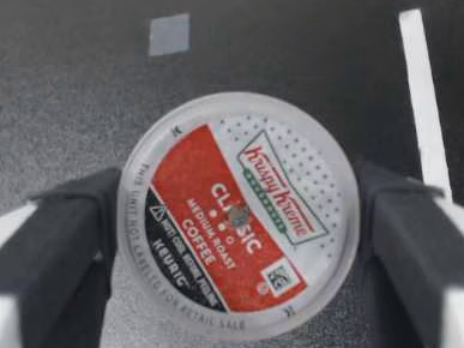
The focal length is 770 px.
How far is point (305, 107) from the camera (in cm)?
30.9
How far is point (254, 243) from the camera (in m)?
0.117
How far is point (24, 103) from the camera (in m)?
0.345
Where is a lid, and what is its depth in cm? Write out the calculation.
Location: (239, 209)
Edge pixels: (238, 93), (238, 340)
Apparent span = 340 - 93 = 247 px
Actual span ≈ 3.8 cm
Distance from the camera = focal length · actual span / apparent span = 770 · 3.8 / 247 = 11.8 cm
